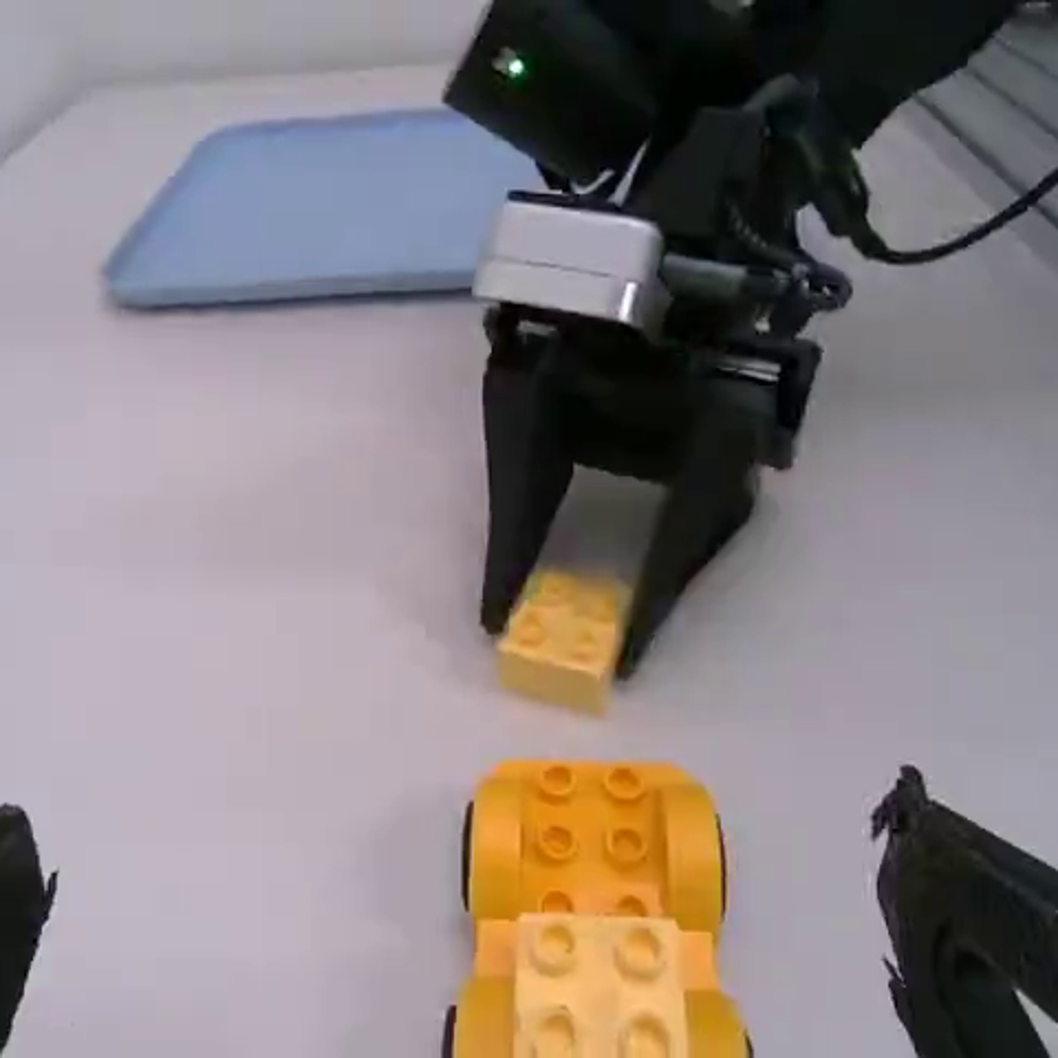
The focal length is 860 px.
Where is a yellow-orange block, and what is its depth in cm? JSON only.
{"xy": [558, 649], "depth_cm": 25.1}
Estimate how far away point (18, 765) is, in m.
0.25
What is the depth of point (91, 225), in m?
0.56
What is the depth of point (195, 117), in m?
0.72
